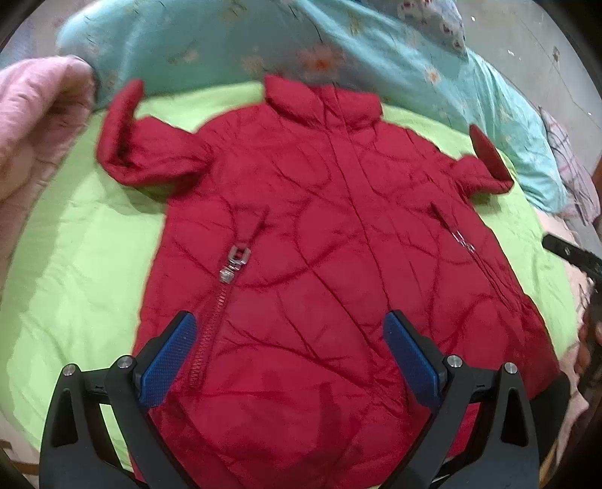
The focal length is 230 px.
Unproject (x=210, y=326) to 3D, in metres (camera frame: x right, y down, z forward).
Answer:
(-0.072, 0.073, 0.193)

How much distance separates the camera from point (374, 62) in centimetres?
38.7

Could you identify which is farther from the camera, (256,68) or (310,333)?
(256,68)

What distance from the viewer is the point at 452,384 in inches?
2.03

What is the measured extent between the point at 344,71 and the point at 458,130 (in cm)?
42.2

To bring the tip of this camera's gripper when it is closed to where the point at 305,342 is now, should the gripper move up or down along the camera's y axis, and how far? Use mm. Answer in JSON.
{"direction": "down", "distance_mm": 47}

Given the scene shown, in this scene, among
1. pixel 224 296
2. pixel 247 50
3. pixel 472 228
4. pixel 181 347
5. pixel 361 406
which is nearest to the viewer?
pixel 181 347

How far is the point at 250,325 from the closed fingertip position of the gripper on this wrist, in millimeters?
82

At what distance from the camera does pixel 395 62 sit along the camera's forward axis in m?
0.387

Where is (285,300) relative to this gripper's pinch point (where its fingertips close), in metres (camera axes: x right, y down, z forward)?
(-0.004, 0.015, 0.078)

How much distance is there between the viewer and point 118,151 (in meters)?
0.270

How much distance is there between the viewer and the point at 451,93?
1.445 ft

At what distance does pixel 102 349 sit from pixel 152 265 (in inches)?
5.03

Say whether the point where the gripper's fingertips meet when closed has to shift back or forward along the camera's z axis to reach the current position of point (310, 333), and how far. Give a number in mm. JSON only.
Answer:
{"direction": "forward", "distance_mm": 59}

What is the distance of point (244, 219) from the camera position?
26.2 cm

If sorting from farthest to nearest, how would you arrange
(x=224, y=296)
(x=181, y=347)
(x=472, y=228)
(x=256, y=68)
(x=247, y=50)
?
(x=256, y=68), (x=247, y=50), (x=472, y=228), (x=224, y=296), (x=181, y=347)

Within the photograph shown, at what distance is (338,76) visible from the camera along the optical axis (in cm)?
42.8

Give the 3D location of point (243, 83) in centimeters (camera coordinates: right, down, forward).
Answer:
(-10.4, -36.6, 42.3)

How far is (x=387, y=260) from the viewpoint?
232 millimetres

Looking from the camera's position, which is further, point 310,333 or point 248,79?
point 248,79

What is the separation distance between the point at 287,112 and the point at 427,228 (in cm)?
32.5

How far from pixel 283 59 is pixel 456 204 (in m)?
0.445

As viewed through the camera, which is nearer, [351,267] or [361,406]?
[361,406]

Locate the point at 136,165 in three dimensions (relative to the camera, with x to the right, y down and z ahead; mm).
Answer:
(-227, -119, 274)

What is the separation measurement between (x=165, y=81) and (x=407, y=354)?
1.997 feet

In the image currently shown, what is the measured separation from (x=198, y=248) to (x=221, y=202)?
2.75 inches

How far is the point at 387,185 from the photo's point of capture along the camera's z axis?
0.314 meters
